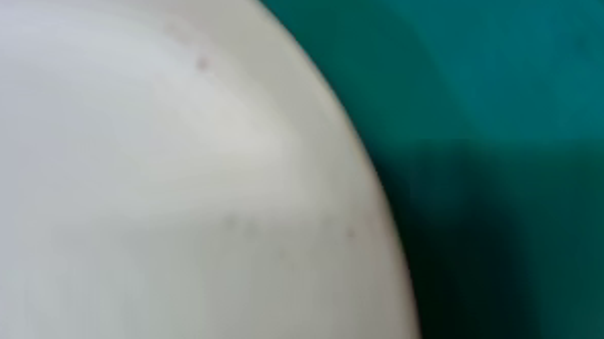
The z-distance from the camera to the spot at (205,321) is 114 mm.
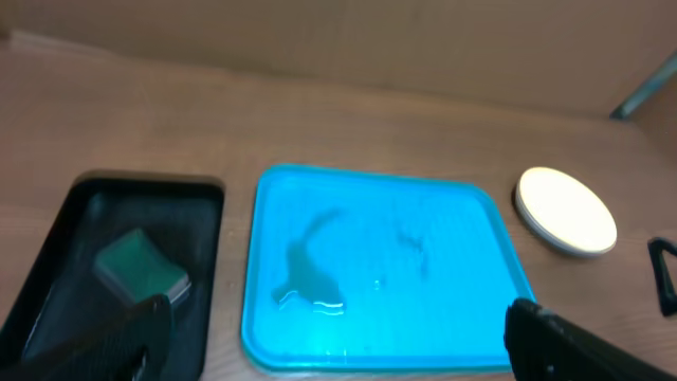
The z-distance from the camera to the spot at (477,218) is 597 mm.
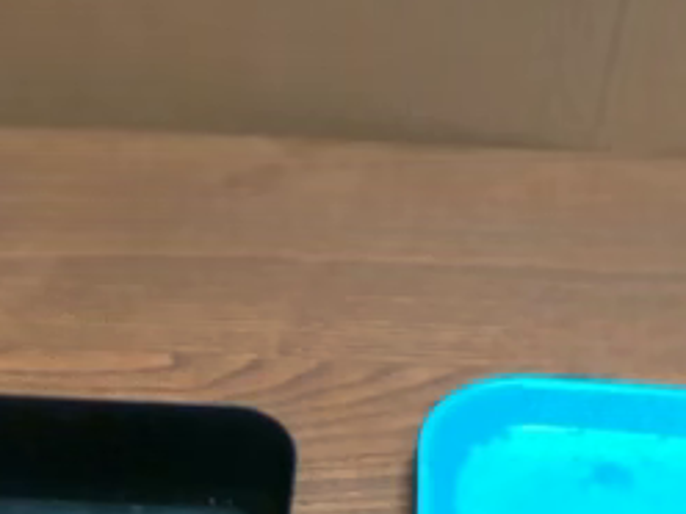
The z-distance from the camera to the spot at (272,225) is 513 mm.
